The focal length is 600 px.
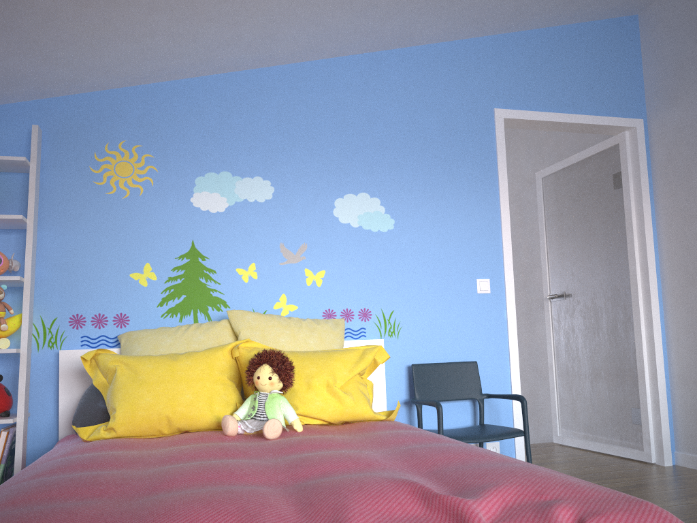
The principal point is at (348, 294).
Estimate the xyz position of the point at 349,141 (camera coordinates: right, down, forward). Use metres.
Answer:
(0.01, -0.83, 3.27)

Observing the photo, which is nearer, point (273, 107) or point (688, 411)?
point (273, 107)

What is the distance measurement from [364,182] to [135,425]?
175 centimetres

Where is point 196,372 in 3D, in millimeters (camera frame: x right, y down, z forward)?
(-584, 297, 2313)

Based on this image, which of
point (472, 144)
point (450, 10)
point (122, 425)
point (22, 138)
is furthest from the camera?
point (472, 144)

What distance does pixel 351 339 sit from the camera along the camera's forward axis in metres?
3.17

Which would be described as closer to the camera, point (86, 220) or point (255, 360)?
point (255, 360)

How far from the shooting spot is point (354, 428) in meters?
2.27

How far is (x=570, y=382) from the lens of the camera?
435 cm

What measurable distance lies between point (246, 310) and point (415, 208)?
3.72 ft

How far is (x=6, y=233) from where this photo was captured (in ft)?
9.17

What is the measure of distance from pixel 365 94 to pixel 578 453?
2729 millimetres

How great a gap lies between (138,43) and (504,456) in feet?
7.40

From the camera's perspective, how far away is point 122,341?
275 cm

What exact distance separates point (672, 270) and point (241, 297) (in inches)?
101

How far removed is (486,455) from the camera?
163 cm

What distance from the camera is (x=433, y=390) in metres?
3.17

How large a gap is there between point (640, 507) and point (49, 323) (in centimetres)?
256

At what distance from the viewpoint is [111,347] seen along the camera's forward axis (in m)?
2.86

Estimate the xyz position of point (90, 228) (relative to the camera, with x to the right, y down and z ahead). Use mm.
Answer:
(-1236, -317, 2891)

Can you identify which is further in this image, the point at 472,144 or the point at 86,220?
the point at 472,144

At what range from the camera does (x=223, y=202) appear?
3.07 meters

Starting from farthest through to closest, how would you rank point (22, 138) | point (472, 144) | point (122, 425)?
point (472, 144)
point (22, 138)
point (122, 425)
